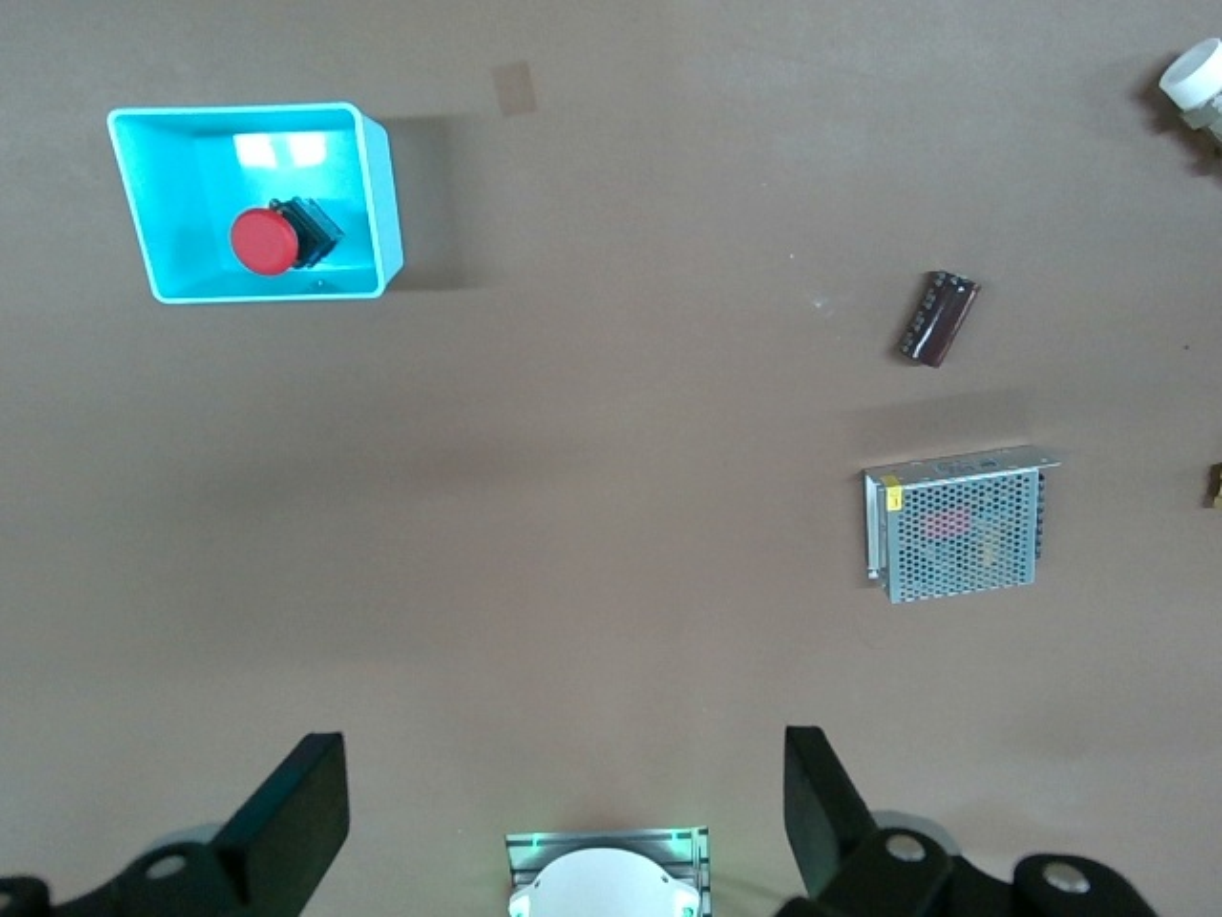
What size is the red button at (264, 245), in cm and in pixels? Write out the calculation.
True size ≈ 3.7 cm
Endpoints: (264, 209), (264, 274)
Size in pixels = 274 - 209 = 65 px
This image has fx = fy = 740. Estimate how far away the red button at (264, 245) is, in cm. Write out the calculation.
Depth = focal length · true size / size in pixels = 740 · 3.7 / 65 = 42.1 cm
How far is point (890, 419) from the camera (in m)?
0.546
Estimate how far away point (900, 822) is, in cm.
69.2
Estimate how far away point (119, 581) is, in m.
0.605
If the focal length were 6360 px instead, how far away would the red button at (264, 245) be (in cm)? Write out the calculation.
Depth = focal length · true size / size in pixels = 6360 · 3.7 / 65 = 362.0 cm
